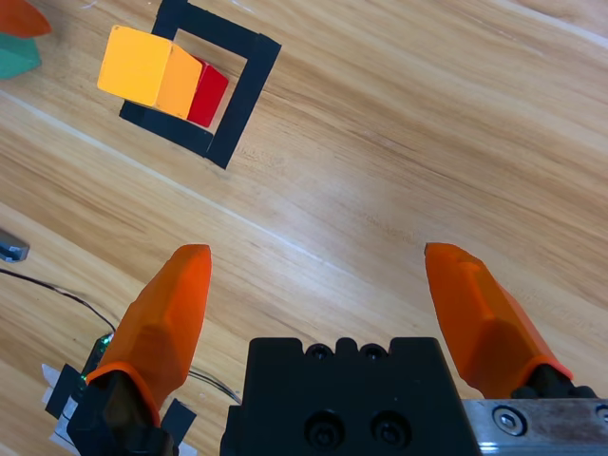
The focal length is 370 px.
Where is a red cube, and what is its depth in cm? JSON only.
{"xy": [210, 93], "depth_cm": 26.9}
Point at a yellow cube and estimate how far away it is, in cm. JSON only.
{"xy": [143, 69], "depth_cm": 21.1}
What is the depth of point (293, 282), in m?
0.297
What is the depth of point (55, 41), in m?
0.305
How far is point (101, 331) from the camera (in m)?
0.331
